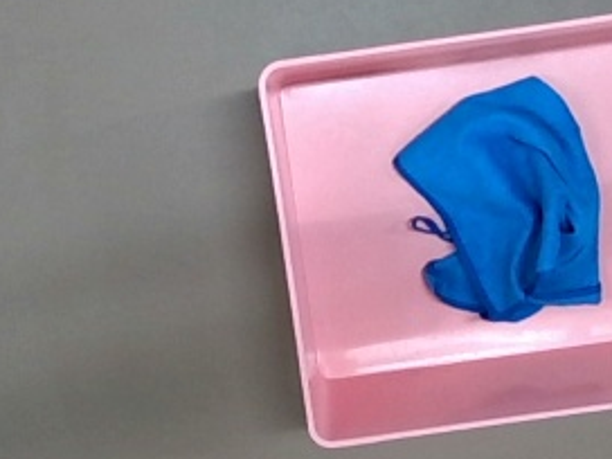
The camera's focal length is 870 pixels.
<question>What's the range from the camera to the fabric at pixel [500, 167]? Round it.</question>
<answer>59 centimetres</answer>
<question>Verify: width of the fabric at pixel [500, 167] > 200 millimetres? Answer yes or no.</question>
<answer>no</answer>
